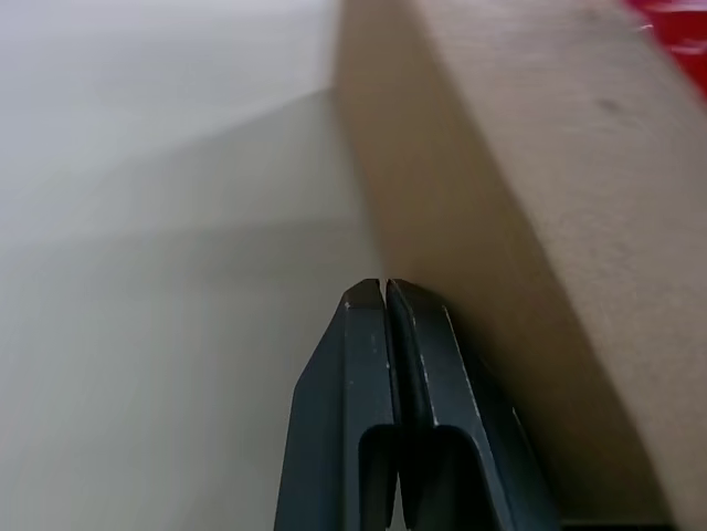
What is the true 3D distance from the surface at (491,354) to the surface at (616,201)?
3.1 cm.
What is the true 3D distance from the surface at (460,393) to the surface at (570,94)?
6.1 cm.
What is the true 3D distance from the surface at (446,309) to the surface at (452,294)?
0.3 cm.
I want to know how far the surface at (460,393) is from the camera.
6.1 cm.
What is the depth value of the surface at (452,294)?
8.0 cm.
